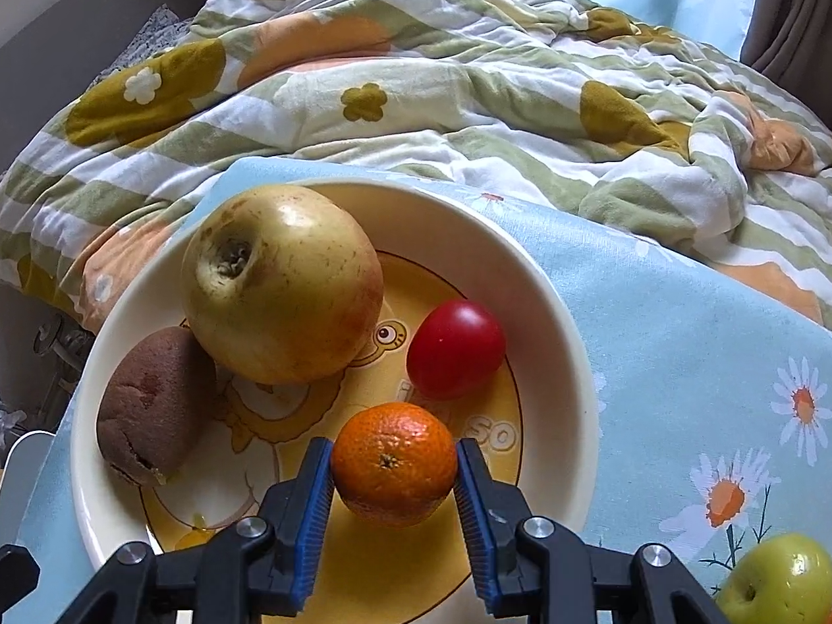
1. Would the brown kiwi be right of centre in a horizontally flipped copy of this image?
yes
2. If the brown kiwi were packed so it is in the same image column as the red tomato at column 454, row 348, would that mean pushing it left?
no
